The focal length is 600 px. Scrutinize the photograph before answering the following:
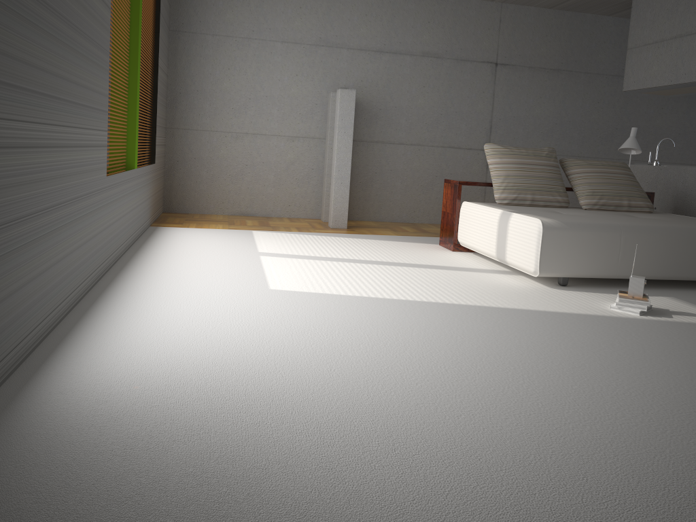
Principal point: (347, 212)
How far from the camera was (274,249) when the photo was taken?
549cm

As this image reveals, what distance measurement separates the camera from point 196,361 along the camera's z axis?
255cm

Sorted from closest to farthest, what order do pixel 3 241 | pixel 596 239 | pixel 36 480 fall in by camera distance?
pixel 36 480 < pixel 3 241 < pixel 596 239

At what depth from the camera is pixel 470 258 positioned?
5719 mm

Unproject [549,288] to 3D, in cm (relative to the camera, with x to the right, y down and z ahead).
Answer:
(153, 57, 457)

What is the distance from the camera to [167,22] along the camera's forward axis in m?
7.30

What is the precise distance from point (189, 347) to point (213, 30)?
5844 millimetres

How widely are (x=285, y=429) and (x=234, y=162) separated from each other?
622 cm

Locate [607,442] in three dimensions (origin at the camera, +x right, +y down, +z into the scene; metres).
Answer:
(0.89, 0.78, 2.05)

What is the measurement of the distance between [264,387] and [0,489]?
97 cm

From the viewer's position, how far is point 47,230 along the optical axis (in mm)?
2679

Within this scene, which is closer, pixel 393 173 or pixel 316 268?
pixel 316 268

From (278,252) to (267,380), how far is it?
9.84 feet

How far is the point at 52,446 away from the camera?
179 cm

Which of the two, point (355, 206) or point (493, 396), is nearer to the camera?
point (493, 396)

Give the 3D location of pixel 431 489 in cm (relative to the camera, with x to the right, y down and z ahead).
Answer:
(23, 78, 169)

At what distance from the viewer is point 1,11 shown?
2028mm

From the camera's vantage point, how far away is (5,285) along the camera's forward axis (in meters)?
2.18

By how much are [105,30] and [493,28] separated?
606 centimetres

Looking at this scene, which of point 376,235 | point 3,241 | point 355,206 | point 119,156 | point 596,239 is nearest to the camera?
point 3,241

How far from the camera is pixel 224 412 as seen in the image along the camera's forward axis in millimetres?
2091

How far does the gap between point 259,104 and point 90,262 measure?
4.66m

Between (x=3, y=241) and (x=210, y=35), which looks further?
(x=210, y=35)
